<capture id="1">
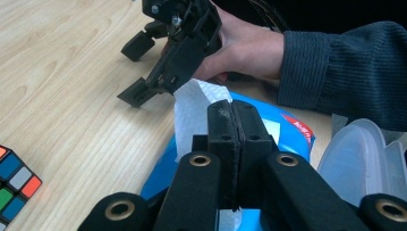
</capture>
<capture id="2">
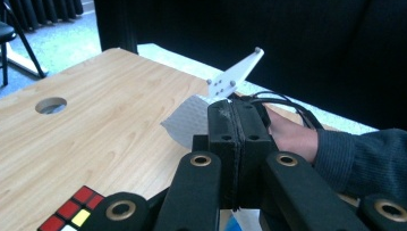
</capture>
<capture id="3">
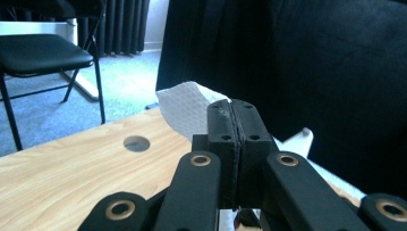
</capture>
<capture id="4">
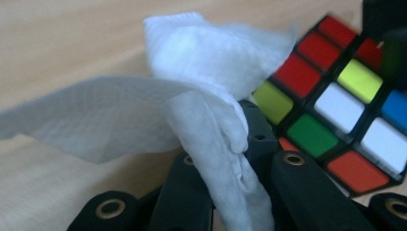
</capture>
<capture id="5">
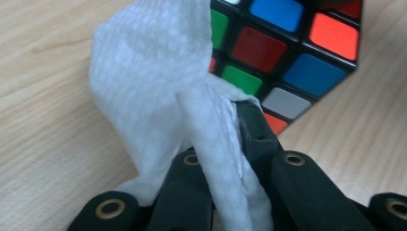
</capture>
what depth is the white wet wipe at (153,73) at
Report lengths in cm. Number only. 8.1
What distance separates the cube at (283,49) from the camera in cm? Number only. 7.6
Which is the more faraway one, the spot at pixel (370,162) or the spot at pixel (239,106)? spot at pixel (370,162)
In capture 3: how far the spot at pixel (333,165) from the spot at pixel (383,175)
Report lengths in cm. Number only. 21.1
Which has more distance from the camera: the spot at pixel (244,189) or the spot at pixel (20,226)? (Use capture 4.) spot at pixel (20,226)
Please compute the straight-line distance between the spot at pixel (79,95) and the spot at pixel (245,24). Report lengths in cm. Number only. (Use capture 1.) 20.4
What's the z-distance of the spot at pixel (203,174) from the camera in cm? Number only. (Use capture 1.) 6.7
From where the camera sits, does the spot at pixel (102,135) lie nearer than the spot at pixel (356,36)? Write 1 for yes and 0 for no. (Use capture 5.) 0
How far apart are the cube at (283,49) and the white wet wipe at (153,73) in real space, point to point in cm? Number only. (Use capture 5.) 4.2
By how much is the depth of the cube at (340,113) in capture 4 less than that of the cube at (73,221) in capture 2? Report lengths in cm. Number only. 16.2
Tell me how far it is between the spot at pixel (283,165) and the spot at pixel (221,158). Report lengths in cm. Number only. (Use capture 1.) 2.0
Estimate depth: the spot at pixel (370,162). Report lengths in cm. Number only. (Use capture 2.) 30.3
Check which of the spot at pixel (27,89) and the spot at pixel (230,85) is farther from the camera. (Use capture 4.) spot at pixel (27,89)
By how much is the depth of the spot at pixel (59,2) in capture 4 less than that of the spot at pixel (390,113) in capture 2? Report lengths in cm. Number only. 94.6
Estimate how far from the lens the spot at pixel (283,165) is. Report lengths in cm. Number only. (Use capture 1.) 7.1
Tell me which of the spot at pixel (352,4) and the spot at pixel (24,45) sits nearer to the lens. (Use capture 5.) spot at pixel (352,4)
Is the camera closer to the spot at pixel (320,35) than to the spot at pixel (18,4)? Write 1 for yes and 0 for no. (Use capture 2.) 1
